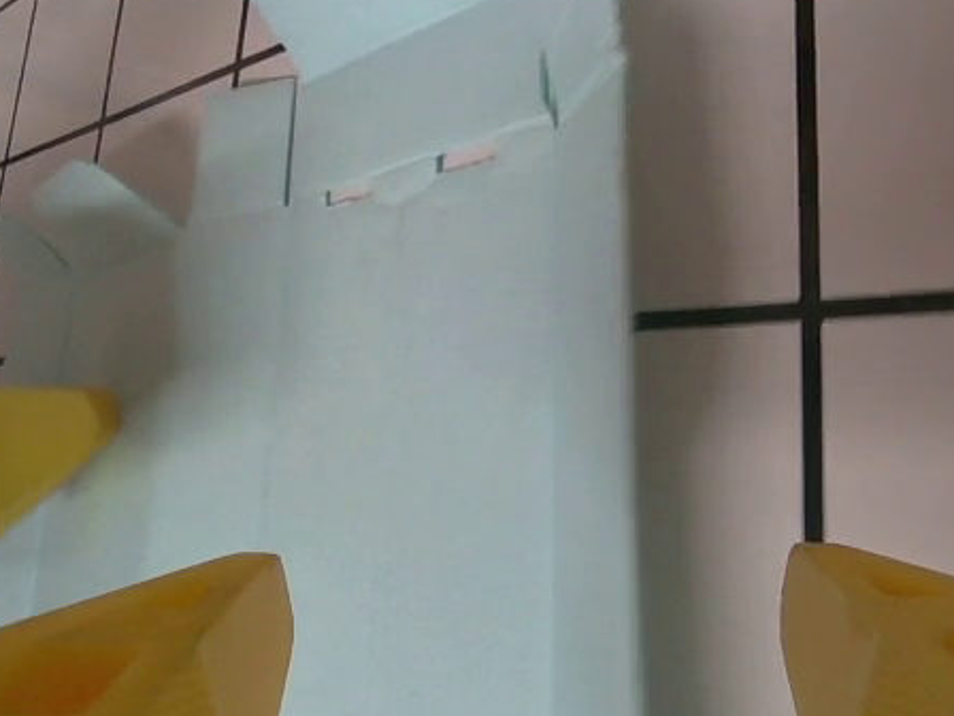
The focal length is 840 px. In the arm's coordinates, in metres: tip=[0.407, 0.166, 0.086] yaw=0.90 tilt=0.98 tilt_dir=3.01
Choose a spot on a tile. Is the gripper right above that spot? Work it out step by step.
Tile: at (716, 391)
Where the gripper would land: (781, 581)
Error right in the image ≈ -0.008 m
Error up in the image ≈ 0.034 m
Image right, in the arm's axes = (cos(yaw), sin(yaw)) = (cos(0.90), sin(0.90)) = (0.622, 0.783)
Image up, in the arm's axes = (-sin(yaw), cos(yaw)) = (-0.783, 0.622)
Move = error right * image right + error up * image up = -0.008 * (0.622, 0.783) + 0.034 * (-0.783, 0.622) = (-0.032, 0.015) m
Goal = tip + move = (0.407, 0.166) + (-0.032, 0.015) = (0.375, 0.181) m
Length of the move = sqrt((-0.032)^2 + 0.015^2) = 0.035 m
Lined up (within 0.02 m)? 0.035 >= 0.02, so no
